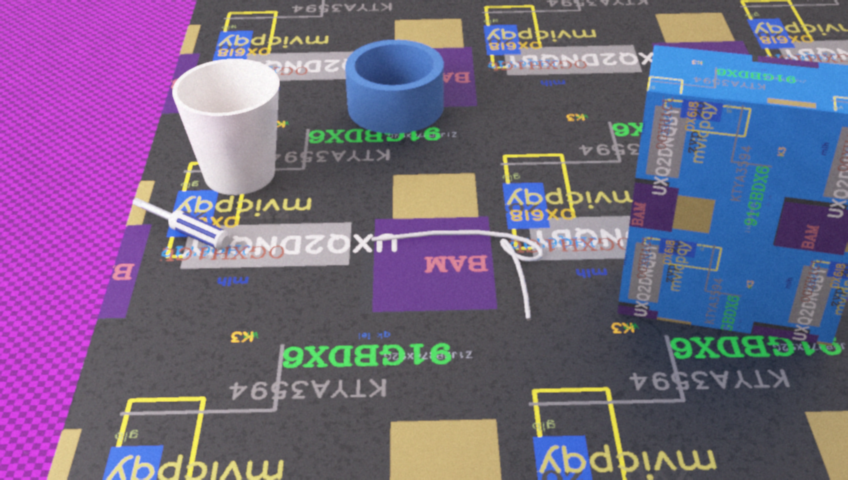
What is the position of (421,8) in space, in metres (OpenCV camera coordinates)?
(-0.003, -0.261, 1.214)

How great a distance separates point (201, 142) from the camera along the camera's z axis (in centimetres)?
91.5

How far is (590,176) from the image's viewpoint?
965mm

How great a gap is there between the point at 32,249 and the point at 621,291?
4.742 feet

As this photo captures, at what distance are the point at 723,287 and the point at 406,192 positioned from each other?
297mm

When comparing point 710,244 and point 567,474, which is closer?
point 567,474

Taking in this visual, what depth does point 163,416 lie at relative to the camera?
75.7 centimetres

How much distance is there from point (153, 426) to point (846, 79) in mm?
524

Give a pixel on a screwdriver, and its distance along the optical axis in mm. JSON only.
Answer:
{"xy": [190, 226], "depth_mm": 895}

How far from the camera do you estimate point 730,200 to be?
29.06 inches

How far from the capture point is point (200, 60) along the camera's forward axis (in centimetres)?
113.4

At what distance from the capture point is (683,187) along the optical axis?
741 mm

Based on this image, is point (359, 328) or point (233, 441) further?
point (359, 328)

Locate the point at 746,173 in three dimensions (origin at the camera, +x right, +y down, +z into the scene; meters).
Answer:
(0.216, -0.045, 0.722)

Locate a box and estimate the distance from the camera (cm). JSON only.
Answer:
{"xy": [741, 196], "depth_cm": 73.4}

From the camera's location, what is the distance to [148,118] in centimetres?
229.8

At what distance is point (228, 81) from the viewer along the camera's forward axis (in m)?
0.960

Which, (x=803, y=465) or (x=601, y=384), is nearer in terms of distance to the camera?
(x=803, y=465)

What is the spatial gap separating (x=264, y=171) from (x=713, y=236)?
15.68 inches
